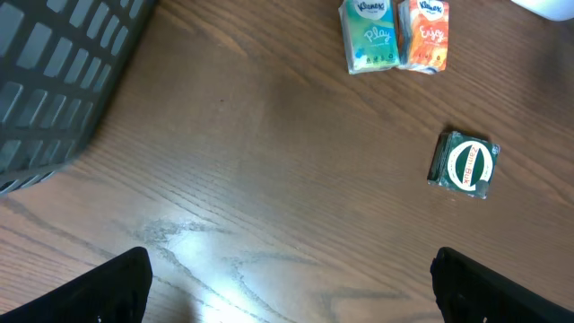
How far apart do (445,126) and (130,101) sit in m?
0.36

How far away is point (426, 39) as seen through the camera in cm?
30.1

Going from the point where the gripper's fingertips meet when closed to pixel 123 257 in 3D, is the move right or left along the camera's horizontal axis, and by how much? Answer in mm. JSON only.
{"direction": "left", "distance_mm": 47}

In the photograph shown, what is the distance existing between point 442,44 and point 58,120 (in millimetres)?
361

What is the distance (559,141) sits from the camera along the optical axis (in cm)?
36.3

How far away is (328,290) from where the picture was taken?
33.5 cm

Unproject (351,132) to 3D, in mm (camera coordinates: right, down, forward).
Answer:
(70, -34, 332)

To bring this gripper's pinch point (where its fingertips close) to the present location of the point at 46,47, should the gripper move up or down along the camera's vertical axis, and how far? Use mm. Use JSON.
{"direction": "up", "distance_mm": 102}

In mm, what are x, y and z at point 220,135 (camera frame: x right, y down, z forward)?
(-75, -29, 316)

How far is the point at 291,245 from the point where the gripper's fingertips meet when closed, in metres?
0.24

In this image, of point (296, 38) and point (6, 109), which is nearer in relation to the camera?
point (6, 109)

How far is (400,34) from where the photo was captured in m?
0.31

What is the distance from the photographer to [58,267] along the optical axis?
11.86 inches

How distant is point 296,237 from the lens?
1.080ft

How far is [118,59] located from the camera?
0.887 feet

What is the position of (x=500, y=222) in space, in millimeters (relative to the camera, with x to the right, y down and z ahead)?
(262, 75, 358)

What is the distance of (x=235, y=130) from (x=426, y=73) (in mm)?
228

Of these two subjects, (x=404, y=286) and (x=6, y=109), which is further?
(x=404, y=286)

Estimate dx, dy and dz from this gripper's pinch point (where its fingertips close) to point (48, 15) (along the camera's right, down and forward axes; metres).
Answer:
(-0.135, -0.116, 0.068)

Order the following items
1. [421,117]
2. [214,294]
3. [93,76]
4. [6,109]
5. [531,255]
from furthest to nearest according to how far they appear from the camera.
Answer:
[531,255], [421,117], [214,294], [93,76], [6,109]

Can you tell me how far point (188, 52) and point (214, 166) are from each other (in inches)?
4.91

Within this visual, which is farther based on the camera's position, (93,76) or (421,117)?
(421,117)

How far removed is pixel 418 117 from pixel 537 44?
0.595 ft

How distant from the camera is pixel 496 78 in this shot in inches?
13.82

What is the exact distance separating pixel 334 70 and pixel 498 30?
211mm

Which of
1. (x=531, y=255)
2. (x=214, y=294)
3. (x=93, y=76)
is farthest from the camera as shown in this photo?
(x=531, y=255)

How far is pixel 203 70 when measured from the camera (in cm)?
31.2
